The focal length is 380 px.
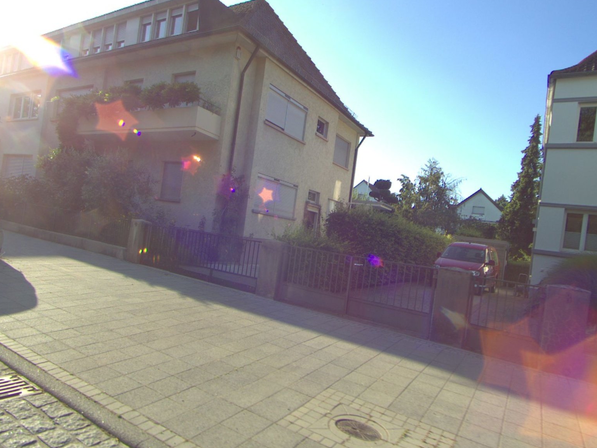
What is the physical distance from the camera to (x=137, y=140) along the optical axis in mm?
14724

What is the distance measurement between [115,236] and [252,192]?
4561 mm

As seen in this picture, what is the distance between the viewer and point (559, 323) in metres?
5.00

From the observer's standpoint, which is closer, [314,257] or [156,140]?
[314,257]

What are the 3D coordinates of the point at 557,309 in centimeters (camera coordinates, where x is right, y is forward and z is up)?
(345, 504, -109)

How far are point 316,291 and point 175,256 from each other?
159 inches

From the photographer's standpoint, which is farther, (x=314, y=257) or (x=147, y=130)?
(x=147, y=130)

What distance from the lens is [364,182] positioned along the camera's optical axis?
71033 millimetres

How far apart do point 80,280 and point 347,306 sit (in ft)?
16.0

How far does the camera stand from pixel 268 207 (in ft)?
47.4

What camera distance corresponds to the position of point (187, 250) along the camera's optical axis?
1134 cm

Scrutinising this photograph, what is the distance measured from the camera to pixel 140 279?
7959mm

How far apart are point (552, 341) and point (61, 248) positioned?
11789 mm

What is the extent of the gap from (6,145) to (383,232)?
20632 mm

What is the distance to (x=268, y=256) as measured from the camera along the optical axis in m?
7.61

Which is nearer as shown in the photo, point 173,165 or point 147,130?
point 147,130

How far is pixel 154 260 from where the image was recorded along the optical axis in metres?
10.3

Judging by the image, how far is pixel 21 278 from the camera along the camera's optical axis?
21.9 feet

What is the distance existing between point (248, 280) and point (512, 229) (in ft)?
115

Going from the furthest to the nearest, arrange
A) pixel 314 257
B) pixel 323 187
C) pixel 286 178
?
pixel 323 187
pixel 286 178
pixel 314 257

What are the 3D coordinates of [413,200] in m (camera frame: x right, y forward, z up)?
(13.19, 43.82, 2.54)

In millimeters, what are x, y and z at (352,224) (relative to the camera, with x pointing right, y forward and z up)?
(1376, 9720, 0)

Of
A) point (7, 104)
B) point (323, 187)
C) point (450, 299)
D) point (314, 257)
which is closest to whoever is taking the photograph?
point (450, 299)
